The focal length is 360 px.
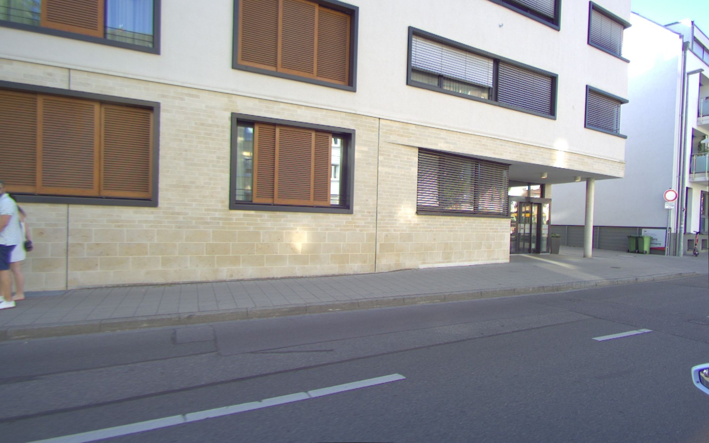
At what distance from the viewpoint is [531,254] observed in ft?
49.8

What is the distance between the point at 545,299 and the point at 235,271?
6.75m

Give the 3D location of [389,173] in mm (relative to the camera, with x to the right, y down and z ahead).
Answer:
(870, -1330, 9875)

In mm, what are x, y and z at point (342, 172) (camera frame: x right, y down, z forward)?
(-392, -1299, 9554)

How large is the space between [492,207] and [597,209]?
1399cm

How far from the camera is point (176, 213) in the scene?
7.66 meters

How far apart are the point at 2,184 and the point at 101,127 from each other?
226 centimetres

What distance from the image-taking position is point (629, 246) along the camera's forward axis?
64.1 ft

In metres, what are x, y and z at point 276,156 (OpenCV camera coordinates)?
(-1.93, -1.55, 8.69)

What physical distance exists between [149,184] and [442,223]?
7.81m

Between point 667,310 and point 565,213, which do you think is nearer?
point 667,310

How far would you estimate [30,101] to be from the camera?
681cm

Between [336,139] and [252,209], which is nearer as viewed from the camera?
[252,209]

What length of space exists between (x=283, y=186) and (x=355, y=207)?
1914 mm

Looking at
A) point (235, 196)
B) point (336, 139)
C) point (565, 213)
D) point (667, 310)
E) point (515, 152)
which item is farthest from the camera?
point (565, 213)

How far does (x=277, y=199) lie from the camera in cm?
871

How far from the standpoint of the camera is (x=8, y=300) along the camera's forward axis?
5568 millimetres

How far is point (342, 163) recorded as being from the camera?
31.5 ft

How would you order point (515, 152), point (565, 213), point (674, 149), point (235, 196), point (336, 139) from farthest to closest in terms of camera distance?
1. point (565, 213)
2. point (674, 149)
3. point (515, 152)
4. point (336, 139)
5. point (235, 196)

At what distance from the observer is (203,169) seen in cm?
784

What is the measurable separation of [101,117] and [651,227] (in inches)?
929

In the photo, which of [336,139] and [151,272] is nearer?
[151,272]

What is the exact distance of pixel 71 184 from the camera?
7.05 m
